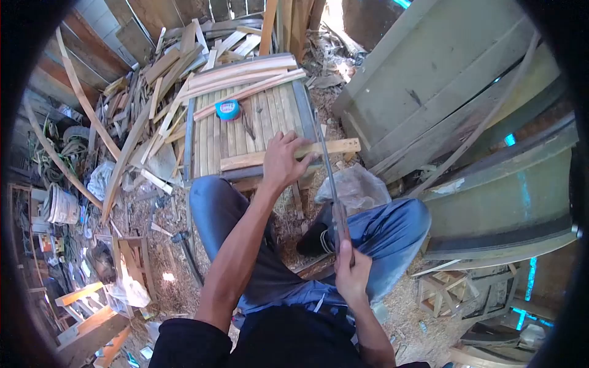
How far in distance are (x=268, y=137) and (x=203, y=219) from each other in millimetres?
238

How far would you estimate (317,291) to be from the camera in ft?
1.29

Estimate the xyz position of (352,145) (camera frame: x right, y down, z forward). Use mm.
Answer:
(125, -102, 410)

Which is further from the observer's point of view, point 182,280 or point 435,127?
point 182,280

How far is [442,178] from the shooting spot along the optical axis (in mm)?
512

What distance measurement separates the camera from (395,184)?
2.333 ft

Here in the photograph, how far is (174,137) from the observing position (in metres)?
0.73

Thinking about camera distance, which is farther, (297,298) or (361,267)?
(297,298)

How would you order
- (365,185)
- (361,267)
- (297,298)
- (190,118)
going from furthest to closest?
(365,185)
(190,118)
(297,298)
(361,267)

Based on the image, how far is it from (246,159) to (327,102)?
64.8 cm

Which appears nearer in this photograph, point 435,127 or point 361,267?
point 361,267

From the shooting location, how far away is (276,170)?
0.36 metres

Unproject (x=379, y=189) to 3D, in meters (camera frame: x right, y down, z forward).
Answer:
(0.312, 0.000, 0.666)

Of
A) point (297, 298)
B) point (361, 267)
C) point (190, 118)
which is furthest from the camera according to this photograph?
point (190, 118)

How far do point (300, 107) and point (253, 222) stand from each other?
308 millimetres

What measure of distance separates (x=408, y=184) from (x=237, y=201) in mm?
784

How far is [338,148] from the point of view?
16.01 inches

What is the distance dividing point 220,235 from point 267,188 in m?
0.13

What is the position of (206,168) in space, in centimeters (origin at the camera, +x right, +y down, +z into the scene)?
(-22.0, -5.1, 41.7)

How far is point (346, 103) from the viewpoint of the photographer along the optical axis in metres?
0.73

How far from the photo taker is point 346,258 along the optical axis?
29.0 centimetres

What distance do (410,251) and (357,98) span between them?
1.974 ft

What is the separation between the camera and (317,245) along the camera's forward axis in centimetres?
72.7
